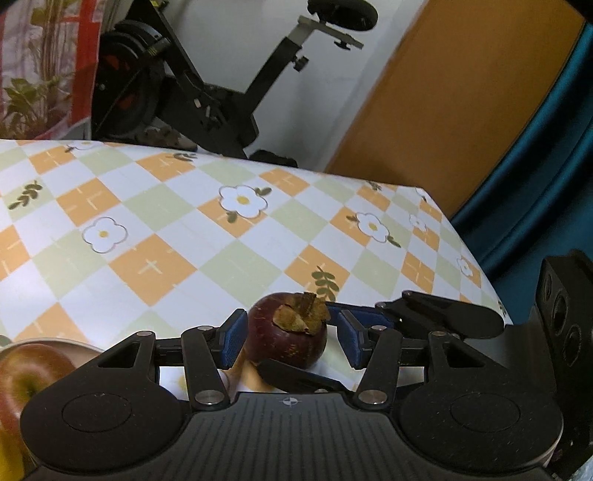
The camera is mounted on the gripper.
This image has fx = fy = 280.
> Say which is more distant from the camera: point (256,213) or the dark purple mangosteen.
point (256,213)
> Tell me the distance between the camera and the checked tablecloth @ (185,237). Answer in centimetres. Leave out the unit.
24.2
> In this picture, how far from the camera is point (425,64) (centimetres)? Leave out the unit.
37.7
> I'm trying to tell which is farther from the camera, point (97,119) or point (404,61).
point (97,119)
